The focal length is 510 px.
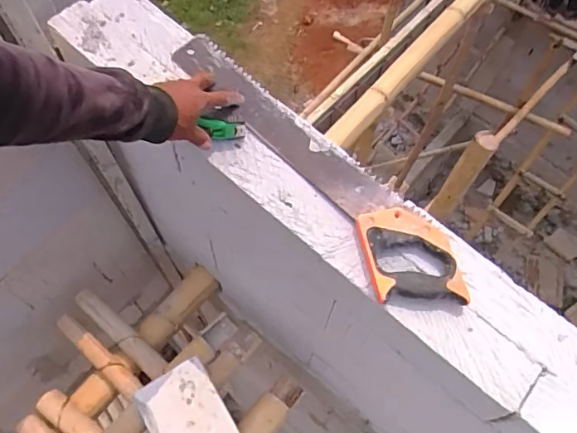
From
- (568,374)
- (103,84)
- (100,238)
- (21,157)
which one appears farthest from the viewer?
(100,238)

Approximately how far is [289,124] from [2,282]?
2.477ft

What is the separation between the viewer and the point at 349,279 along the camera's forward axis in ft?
2.224

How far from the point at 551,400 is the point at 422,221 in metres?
0.267

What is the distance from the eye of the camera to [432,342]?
2.121ft

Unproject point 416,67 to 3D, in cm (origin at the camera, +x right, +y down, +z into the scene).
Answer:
(40.0, -46.5, 159.3)

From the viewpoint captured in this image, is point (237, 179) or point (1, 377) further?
point (1, 377)

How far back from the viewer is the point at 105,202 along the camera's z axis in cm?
121.5

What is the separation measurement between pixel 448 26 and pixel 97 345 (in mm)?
1382

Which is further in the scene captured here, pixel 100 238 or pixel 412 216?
pixel 100 238

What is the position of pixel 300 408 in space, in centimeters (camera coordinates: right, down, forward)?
(4.6, 74.1, 196.7)

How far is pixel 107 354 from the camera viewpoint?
1.214 meters

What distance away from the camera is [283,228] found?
712mm

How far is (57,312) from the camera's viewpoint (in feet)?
4.371

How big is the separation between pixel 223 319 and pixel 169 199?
1.069 feet

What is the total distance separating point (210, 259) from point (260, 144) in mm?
526

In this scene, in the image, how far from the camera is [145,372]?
1.207 metres

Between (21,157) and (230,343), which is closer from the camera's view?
(21,157)

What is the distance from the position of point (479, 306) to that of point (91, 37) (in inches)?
27.57

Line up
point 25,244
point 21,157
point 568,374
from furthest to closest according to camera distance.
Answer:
1. point 25,244
2. point 21,157
3. point 568,374

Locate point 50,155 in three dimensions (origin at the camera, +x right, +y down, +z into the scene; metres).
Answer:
(-0.427, -0.110, 0.916)

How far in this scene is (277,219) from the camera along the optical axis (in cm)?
70.8

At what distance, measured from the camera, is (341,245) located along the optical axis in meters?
0.692
